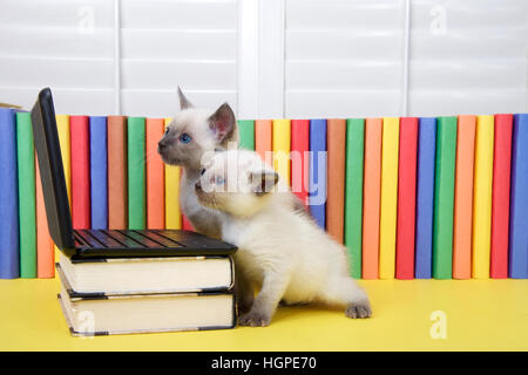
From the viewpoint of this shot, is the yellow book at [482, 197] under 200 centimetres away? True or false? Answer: True
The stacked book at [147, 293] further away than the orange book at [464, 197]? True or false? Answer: False
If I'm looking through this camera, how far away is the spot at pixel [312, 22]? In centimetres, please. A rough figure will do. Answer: Roughly 122 centimetres from the viewpoint.
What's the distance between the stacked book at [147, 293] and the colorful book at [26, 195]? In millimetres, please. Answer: It's about 279 millimetres.
